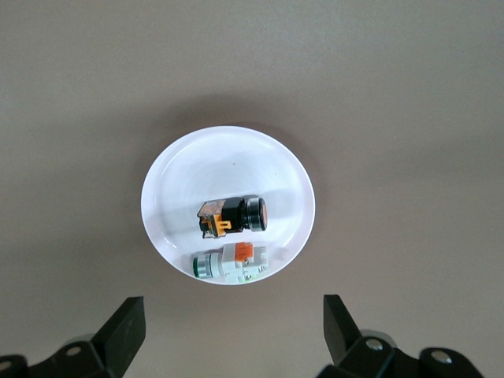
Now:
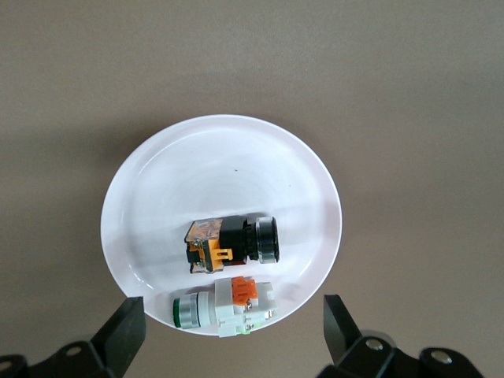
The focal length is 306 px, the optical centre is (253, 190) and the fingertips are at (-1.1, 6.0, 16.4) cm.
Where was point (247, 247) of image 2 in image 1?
[241, 219]
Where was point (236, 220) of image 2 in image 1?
[235, 200]
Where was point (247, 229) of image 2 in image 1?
[241, 207]
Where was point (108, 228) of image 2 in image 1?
[146, 208]
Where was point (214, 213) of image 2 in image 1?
[220, 195]
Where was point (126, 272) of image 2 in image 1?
[160, 239]
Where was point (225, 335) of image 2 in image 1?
[231, 283]
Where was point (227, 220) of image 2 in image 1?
[229, 200]
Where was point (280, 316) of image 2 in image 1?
[272, 271]
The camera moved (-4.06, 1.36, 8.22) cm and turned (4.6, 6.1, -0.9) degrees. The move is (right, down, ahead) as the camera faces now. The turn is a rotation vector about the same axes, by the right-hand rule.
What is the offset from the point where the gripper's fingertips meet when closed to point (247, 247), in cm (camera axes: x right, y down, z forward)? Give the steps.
In image 1: (241, 219)
Lens distortion: small
With the camera's turn undone = (241, 219) rotated by (-4.6, -6.1, 0.9) degrees = (207, 244)
Parallax in x = 207 - 247 = -40 px
Pixels from centre = 207 - 253 = -46 px
Depth = (focal length × move right - pixels from centre × move ahead) / parallax = (306 × (-4.06) - (-46) × 8.22) / (-40) = (-1242.36 - (-378.12)) / (-40) = -864.24 / (-40) = 21.6 cm
Right of the camera = (x - centre x) × depth / focal length = (247 - 253) × 21.6 / 306 = -0.4 cm
Down from the camera = (y - centre y) × depth / focal length = (247 - 190) × 21.6 / 306 = 4.0 cm
From the fingertips = (right, down, depth) - fingertips = (-0.4, 4.0, 21.6) - (-1.1, 6.0, 16.4) = (0.7, -2.0, 5.2) cm
Between the fingers? no
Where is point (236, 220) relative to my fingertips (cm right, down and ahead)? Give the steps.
In image 1: (235, 200)
Lens distortion: small
With the camera's turn undone = (235, 200) rotated by (-4.6, -6.1, 0.9) degrees = (201, 224)
Parallax in x = 201 - 236 = -35 px
Pixels from centre = 201 - 253 = -52 px
Depth = (focal length × move right - pixels from centre × move ahead) / parallax = (306 × (-4.06) - (-52) × 8.22) / (-35) = (-1242.36 - (-427.44)) / (-35) = -814.92 / (-35) = 23.3 cm
Right of the camera = (x - centre x) × depth / focal length = (236 - 253) × 23.3 / 306 = -1.3 cm
Down from the camera = (y - centre y) × depth / focal length = (220 - 190) × 23.3 / 306 = 2.3 cm
From the fingertips = (right, down, depth) - fingertips = (-1.3, 2.3, 23.3) - (-1.1, 6.0, 16.4) = (-0.2, -3.7, 6.9) cm
Between the fingers? no
